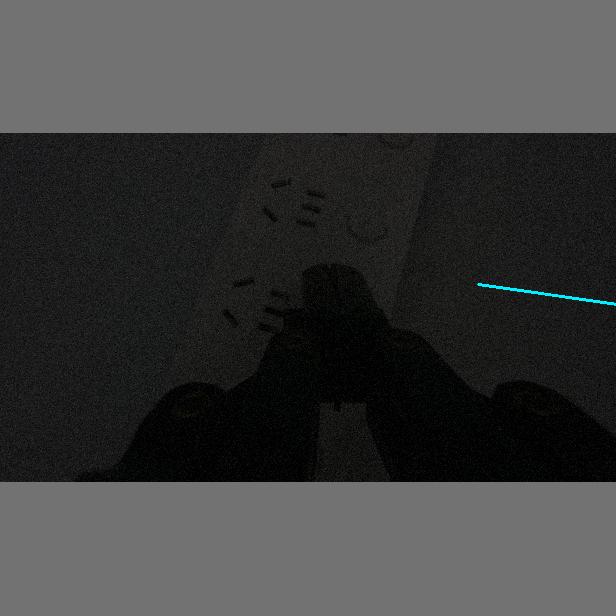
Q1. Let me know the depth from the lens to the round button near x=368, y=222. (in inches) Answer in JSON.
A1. {"answer_in": 4.6}

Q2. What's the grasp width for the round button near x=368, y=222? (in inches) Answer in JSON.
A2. {"answer_in": 0.6}

